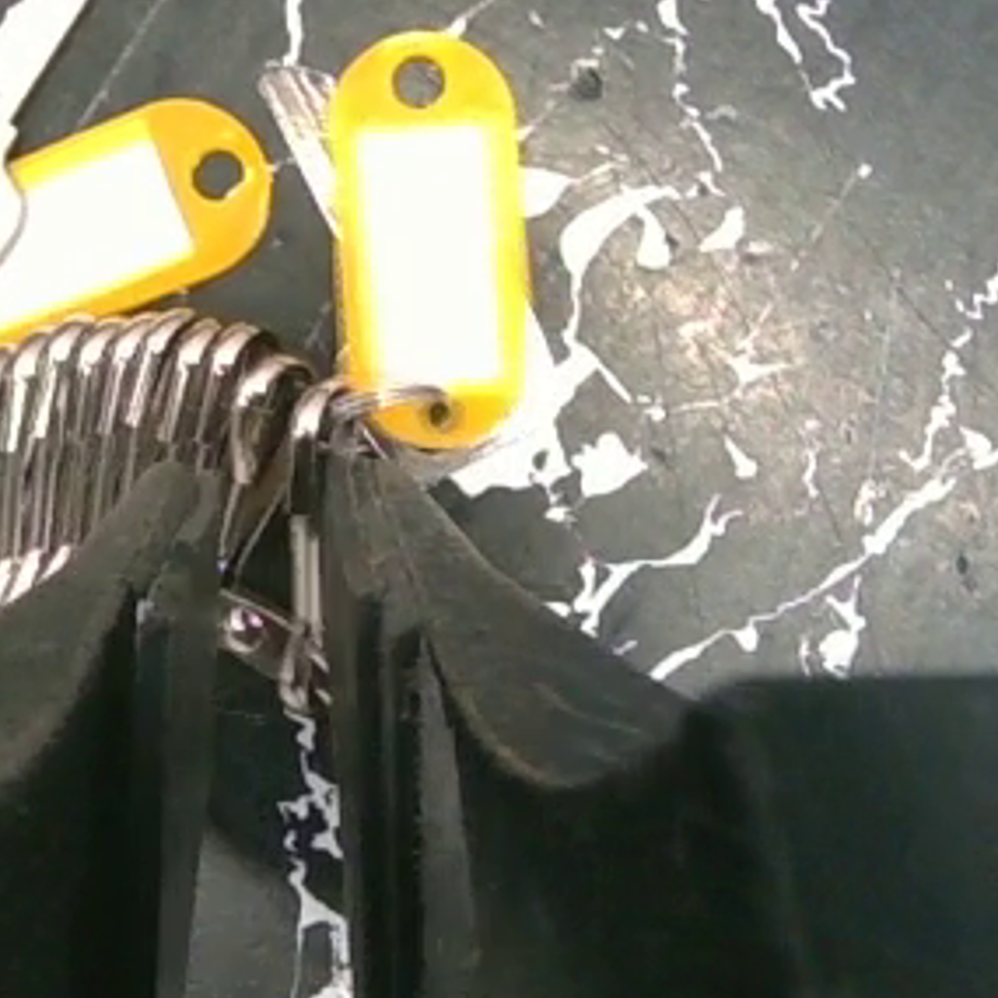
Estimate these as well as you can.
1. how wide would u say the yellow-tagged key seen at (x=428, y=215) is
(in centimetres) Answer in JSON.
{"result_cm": 2}
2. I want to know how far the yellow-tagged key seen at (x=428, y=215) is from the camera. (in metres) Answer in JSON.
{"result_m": 0.16}
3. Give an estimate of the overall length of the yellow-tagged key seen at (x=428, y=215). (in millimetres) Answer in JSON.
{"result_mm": 48}
